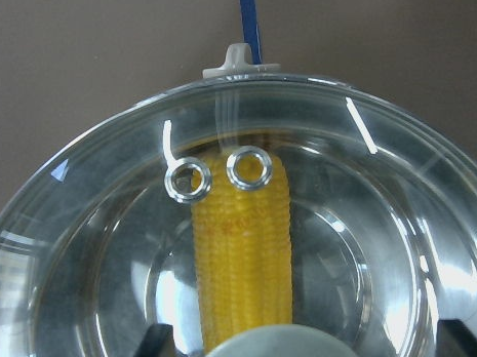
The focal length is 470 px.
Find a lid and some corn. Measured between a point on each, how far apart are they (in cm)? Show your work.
Lid: pixel (409, 241), depth ≈ 26.0 cm
Corn: pixel (242, 249), depth ≈ 23.2 cm
Offset across the image ≈ 9.0 cm
Depth offset = 26.0 - 23.2 = 2.8 cm
Total distance = sqrt(offset across the image^2 + depth offset^2) = sqrt(9.0^2 + 2.8^2) = 9.4 cm
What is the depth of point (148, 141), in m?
0.193
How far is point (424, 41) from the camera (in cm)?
32.3
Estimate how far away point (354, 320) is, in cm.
29.4
